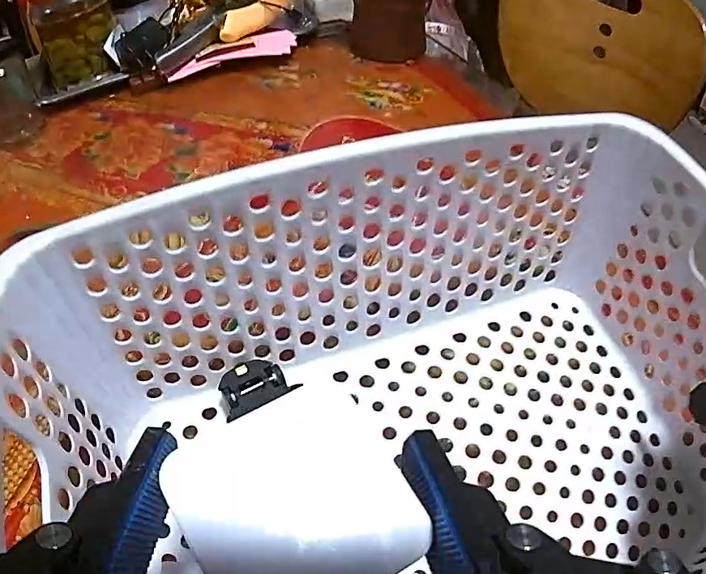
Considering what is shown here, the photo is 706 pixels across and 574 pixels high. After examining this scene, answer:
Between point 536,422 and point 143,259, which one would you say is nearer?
point 143,259

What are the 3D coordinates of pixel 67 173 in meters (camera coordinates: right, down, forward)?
(-0.252, -0.105, 0.387)

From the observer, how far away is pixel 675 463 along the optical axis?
0.727ft

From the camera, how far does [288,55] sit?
0.526 m

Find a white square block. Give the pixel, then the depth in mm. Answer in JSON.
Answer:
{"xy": [296, 529], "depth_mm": 88}

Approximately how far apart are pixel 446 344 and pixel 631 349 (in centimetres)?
11.3

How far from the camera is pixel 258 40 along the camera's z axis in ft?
1.646

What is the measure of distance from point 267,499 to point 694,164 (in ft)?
0.771

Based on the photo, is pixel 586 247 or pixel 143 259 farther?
pixel 586 247

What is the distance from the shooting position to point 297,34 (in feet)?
1.717

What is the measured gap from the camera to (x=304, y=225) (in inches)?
7.63

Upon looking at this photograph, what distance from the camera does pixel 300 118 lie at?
43.4cm

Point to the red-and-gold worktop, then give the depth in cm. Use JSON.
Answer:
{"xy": [158, 156], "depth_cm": 39.9}

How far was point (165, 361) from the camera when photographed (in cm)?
21.5

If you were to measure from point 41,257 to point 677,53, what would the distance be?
0.940 metres

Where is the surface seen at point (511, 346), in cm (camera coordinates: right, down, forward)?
(8.9, 3.2, 26.7)

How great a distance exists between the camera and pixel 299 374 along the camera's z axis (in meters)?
0.248

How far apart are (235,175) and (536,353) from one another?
0.618 feet

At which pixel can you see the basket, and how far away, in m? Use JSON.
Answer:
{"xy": [466, 156], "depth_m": 0.200}

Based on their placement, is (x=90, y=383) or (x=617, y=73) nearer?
(x=90, y=383)
